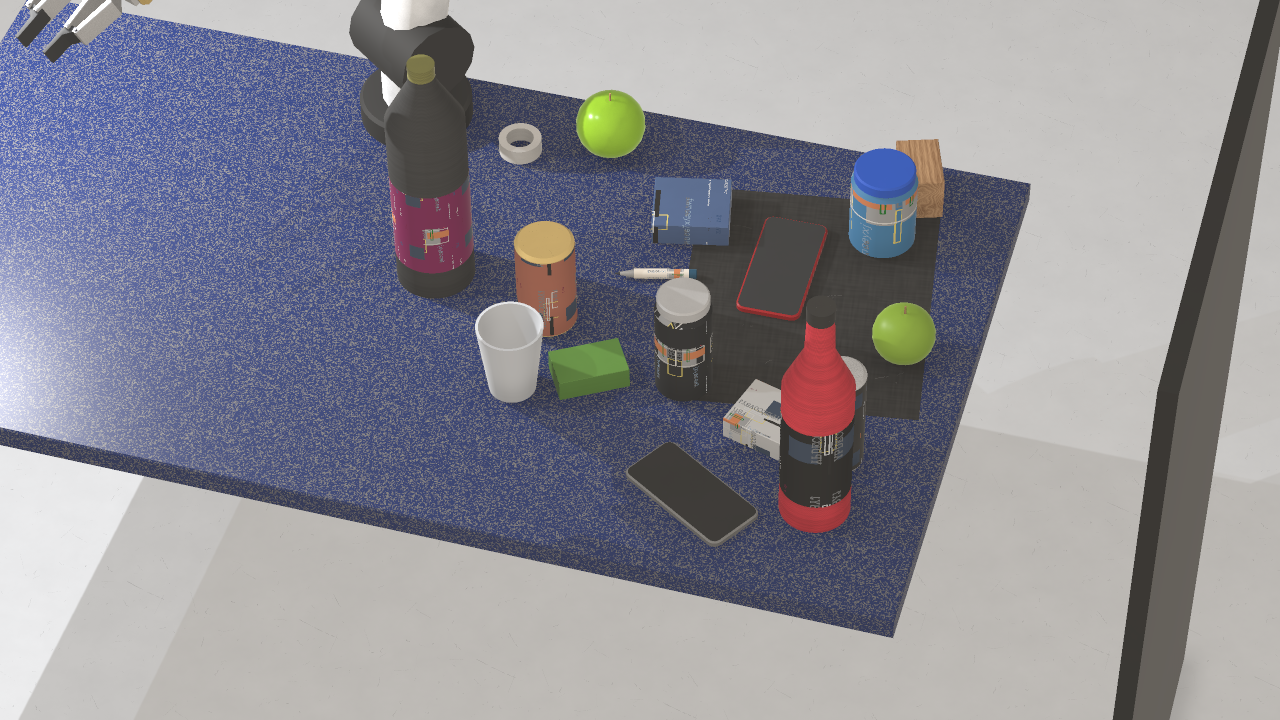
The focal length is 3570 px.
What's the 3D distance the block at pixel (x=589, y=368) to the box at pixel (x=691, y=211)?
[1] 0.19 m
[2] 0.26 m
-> [2] 0.26 m
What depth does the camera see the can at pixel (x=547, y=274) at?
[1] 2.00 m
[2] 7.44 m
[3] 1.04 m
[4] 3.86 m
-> [4] 3.86 m
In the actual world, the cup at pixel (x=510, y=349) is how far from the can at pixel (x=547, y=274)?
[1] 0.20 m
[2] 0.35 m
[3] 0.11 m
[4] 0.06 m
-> [3] 0.11 m
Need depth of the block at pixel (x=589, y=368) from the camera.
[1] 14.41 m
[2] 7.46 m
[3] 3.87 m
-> [3] 3.87 m
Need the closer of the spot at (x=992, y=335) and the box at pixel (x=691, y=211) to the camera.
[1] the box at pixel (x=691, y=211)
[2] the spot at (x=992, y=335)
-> [1] the box at pixel (x=691, y=211)
